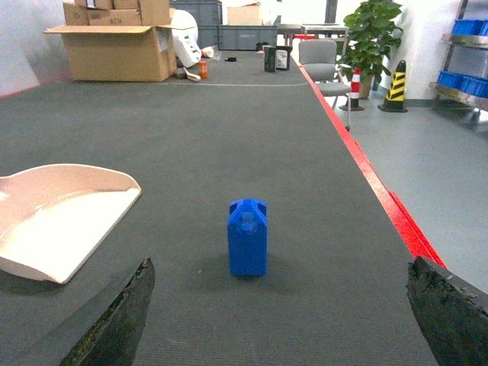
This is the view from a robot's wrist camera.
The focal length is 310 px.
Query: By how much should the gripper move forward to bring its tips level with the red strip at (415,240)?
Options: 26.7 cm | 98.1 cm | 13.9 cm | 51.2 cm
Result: 26.7 cm
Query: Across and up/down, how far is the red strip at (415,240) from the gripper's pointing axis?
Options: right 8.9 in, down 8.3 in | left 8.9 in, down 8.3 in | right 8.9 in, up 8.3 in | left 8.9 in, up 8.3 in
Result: right 8.9 in, down 8.3 in
